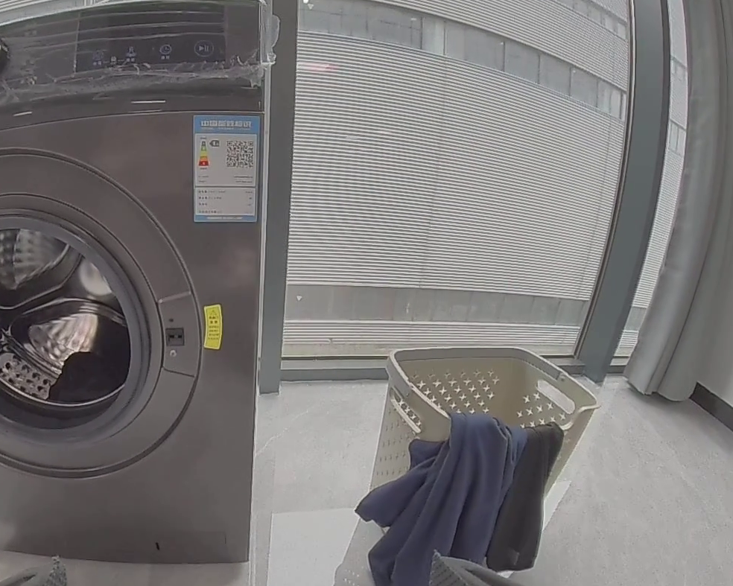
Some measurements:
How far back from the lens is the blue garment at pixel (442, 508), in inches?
21.3 inches
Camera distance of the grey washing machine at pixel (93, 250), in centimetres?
35.1 centimetres
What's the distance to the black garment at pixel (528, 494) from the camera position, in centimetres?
59.8 centimetres
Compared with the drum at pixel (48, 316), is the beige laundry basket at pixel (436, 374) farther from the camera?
Yes
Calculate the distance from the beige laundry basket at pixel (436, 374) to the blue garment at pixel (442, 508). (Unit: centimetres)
32.2 centimetres
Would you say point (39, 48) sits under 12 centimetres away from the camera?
No
